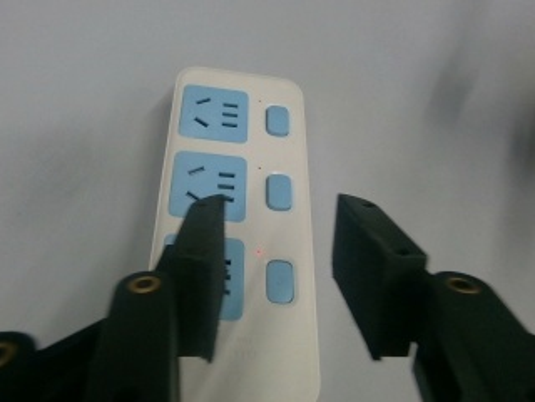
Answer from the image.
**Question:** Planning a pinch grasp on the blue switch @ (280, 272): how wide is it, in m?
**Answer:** Looks like 0.011 m.

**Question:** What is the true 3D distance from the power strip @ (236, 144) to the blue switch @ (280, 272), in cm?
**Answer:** Looks like 6.5 cm.

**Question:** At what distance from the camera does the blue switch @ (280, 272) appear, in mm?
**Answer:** About 153 mm from the camera.

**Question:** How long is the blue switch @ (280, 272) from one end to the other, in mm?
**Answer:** Looks like 17 mm.

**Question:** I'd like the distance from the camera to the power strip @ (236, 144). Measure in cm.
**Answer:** It's roughly 17.8 cm from the lens.

